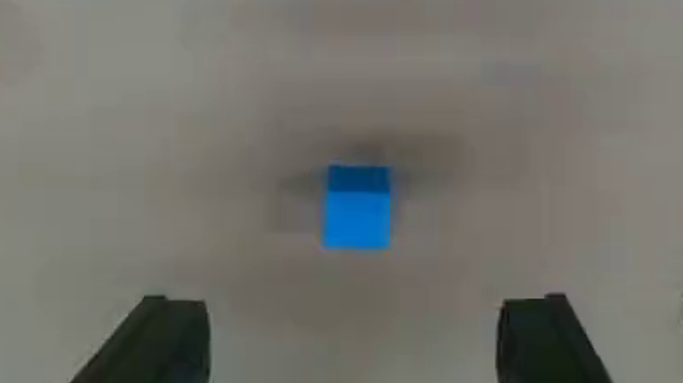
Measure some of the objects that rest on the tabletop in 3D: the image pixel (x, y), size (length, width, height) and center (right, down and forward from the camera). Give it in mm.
1. blue cube: [359, 197], [36, 35, 39], [9, 7, 394] mm

